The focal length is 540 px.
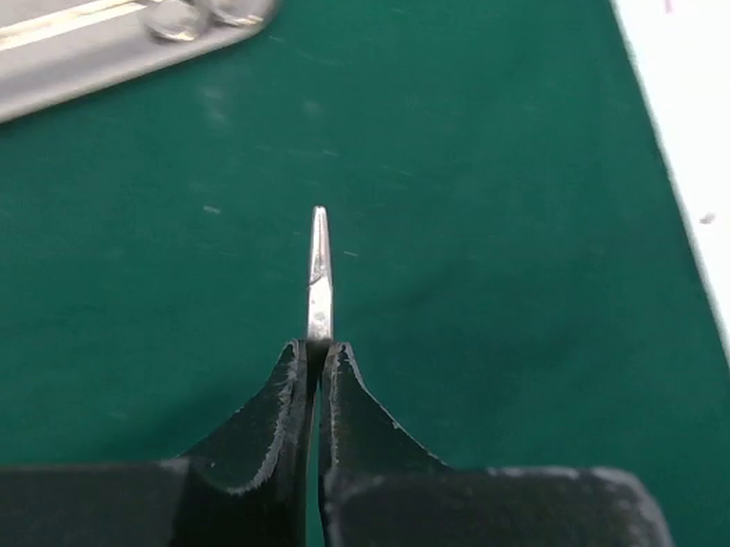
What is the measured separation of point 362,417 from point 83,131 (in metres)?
0.189

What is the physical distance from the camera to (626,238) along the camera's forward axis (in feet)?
0.934

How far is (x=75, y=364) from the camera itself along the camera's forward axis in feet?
0.667

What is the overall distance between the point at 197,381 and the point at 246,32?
15.5 centimetres

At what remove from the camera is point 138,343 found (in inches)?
8.30

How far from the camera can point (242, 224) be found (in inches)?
9.05

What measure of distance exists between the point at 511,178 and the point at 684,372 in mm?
136

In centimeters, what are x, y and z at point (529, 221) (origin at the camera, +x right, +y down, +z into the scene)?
(8.2, -2.6, 27.0)

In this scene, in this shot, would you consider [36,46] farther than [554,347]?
No

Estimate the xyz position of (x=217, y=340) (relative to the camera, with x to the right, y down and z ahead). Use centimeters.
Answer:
(-6.0, 2.7, 21.9)

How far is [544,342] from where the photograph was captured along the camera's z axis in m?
0.262

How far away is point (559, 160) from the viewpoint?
28.0 centimetres

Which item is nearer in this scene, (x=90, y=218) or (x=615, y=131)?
(x=90, y=218)

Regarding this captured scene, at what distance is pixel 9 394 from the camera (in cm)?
19.5

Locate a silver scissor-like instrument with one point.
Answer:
(317, 267)

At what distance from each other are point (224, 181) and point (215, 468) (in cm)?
17.7

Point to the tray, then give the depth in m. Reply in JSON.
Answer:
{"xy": [54, 10], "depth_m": 0.221}

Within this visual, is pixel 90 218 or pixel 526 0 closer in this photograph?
pixel 90 218

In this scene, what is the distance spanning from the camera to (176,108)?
0.230 metres
